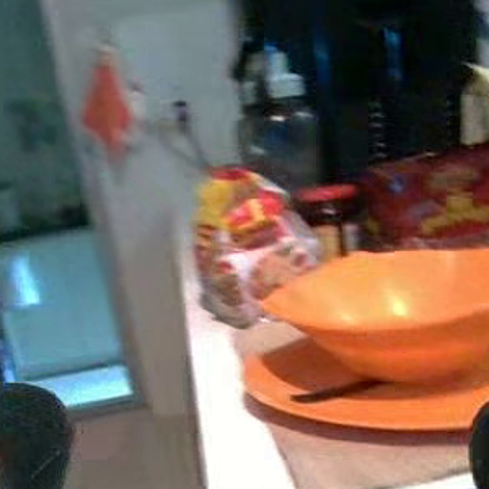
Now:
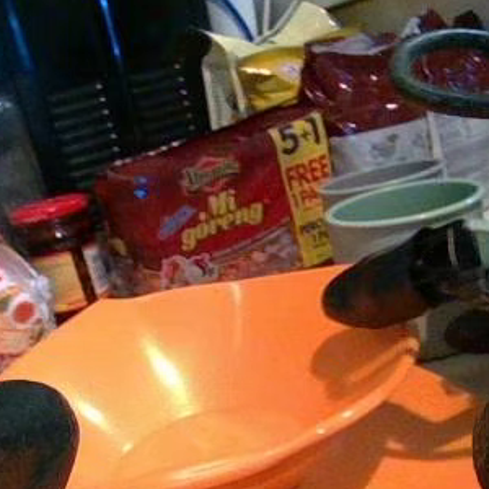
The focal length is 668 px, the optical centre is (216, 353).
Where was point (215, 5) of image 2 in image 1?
[486, 42]
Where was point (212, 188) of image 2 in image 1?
[454, 189]
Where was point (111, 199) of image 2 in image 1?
[373, 191]
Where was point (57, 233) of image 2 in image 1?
[329, 211]
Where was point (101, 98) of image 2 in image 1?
[377, 114]
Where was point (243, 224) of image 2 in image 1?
[474, 220]
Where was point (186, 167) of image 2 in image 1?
[436, 172]
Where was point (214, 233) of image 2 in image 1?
[448, 224]
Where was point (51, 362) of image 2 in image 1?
[322, 282]
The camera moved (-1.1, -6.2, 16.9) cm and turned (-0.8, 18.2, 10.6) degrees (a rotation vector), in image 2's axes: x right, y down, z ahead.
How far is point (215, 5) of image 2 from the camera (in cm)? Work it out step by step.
Match in image 1: (486, 42)
Lens distortion: small
Without the rotation = (486, 42) rotated by (0.8, -18.2, -10.6) degrees = (205, 26)
Disparity in y = 26 − 5 = 21 px
Pixels from centre = 26 − 353 = -327 px
Depth = (focal length × move down − pixels from centre × move ahead) / disparity = (668 × (-6.2) − (-327) × 16.9) / 21 = (-4141.6 − (-5526.3)) / 21 = 1384.7 / 21 = 65.9 cm
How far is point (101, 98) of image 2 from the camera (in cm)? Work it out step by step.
Match in image 1: (377, 114)
Lens distortion: small
Without the rotation = (377, 114) rotated by (0.8, -18.2, -10.6) degrees = (116, 101)
Disparity in x = 116 − 101 = 15 px
Pixels from centre = 116 − 216 = -100 px
Depth = (focal length × move right − pixels from centre × move ahead) / disparity = (668 × (-1.1) − (-100) × 16.9) / 15 = (-734.8 − (-1690)) / 15 = 955.2 / 15 = 63.7 cm
